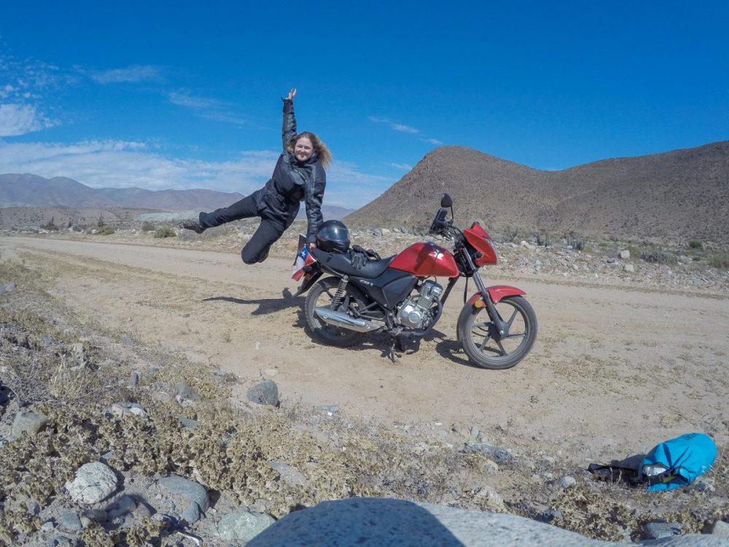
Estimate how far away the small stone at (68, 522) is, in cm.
233.4
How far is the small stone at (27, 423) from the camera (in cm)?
302.3
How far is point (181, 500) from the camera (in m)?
2.69
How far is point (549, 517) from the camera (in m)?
2.95
